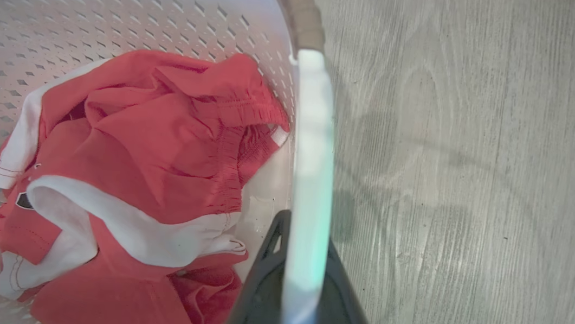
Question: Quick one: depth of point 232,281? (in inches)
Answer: 7.6 inches

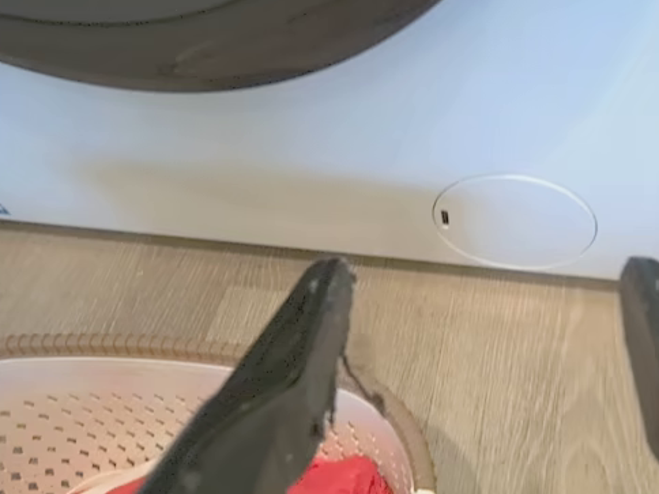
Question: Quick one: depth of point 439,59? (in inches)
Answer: 13.1 inches

